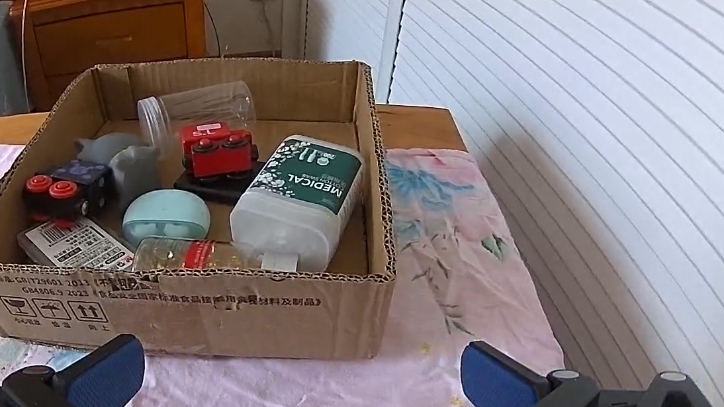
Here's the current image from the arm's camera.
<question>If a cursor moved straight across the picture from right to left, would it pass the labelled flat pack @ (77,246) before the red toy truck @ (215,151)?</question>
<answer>no</answer>
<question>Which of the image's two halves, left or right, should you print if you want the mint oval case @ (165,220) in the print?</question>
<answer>left</answer>
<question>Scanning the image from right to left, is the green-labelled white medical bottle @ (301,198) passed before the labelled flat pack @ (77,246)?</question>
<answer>yes</answer>
